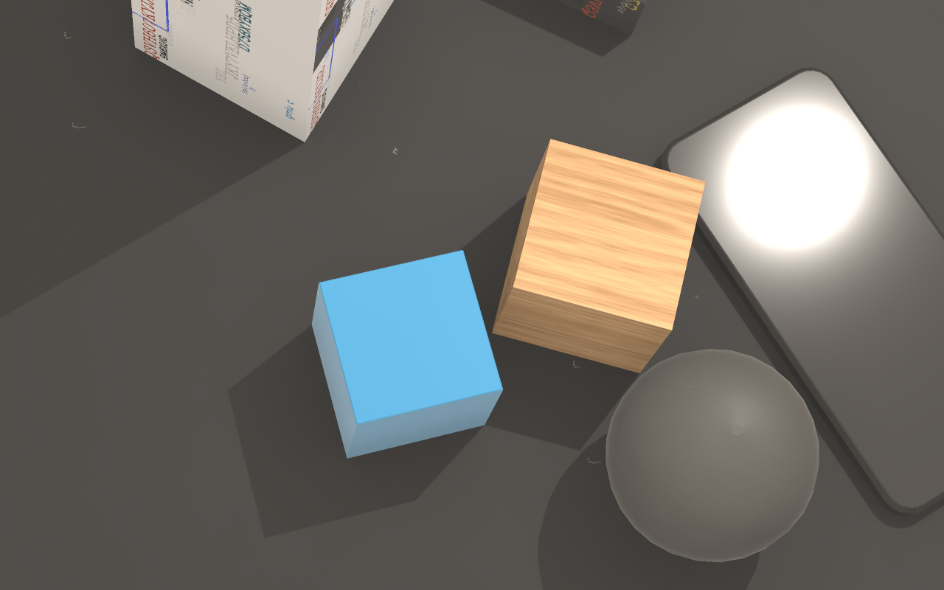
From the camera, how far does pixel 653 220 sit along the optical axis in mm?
660

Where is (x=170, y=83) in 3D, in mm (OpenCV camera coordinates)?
(-102, -72, 709)

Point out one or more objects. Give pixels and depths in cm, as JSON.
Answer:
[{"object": "block", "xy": [405, 353], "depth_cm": 64.2}, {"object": "cube", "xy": [599, 257], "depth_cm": 65.4}]

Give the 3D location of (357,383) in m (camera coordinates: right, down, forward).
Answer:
(-0.035, 0.027, 0.638)

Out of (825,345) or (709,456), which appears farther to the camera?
(825,345)

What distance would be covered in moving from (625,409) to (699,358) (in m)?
0.028

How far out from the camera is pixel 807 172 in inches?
28.29

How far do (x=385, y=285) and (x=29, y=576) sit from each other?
14.4 cm

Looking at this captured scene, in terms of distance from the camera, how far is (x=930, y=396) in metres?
0.700

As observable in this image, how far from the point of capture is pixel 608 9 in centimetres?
72.4

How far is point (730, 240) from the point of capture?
70.8cm

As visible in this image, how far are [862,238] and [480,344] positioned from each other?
0.495ft

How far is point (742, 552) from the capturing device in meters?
0.644

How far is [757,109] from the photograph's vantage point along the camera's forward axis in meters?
0.723

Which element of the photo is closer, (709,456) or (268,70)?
(709,456)

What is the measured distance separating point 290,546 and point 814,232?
0.678ft

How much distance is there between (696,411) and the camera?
630 mm

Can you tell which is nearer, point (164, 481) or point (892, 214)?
point (164, 481)
